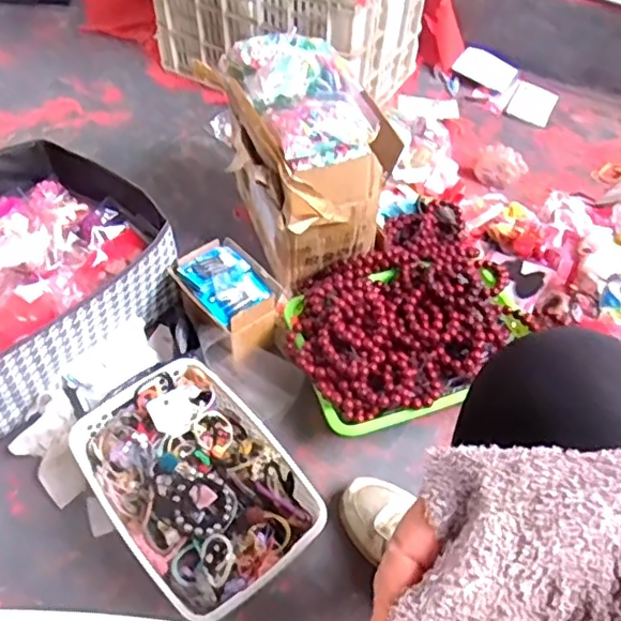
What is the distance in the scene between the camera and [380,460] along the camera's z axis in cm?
86.9

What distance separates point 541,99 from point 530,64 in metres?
0.12

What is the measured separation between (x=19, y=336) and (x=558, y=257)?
799 mm

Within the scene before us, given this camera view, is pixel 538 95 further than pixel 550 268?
Yes

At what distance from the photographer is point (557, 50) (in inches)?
56.79

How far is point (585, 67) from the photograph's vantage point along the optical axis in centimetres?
144.5

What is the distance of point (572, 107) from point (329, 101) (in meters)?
0.78

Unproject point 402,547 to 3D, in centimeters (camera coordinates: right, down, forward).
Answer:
(3.4, 8.8, 24.1)

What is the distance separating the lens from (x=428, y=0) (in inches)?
57.04

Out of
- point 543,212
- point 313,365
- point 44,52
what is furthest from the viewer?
point 44,52

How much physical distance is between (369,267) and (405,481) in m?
0.32

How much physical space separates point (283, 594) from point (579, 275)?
0.65 meters

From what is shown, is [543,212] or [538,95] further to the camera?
[538,95]

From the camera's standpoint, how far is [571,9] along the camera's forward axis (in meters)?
1.37

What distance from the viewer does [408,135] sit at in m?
1.26

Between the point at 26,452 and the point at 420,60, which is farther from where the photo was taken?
the point at 420,60

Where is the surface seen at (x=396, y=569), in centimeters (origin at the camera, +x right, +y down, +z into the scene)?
(3.2, 9.5, 23.7)

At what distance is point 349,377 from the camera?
84.0cm

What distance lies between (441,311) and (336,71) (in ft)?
1.18

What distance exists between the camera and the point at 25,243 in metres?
0.93

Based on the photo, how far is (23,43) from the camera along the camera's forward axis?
154.4 cm

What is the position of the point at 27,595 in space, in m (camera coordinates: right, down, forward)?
(-0.333, 0.336, 0.762)

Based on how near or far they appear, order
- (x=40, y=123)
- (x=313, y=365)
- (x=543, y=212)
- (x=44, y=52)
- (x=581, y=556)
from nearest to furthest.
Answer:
(x=581, y=556)
(x=313, y=365)
(x=543, y=212)
(x=40, y=123)
(x=44, y=52)
